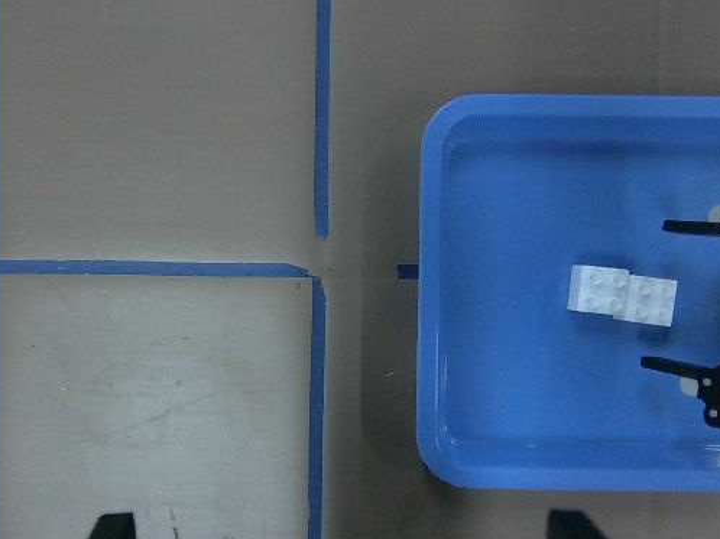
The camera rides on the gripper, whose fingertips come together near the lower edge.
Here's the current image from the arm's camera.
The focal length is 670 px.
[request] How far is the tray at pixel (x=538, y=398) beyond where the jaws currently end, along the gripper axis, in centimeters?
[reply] That'd be 31.9 cm.
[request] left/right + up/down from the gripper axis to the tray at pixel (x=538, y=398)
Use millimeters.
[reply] To center the tray at pixel (x=538, y=398) on the tool axis, the gripper moves 162 mm right and 65 mm down.
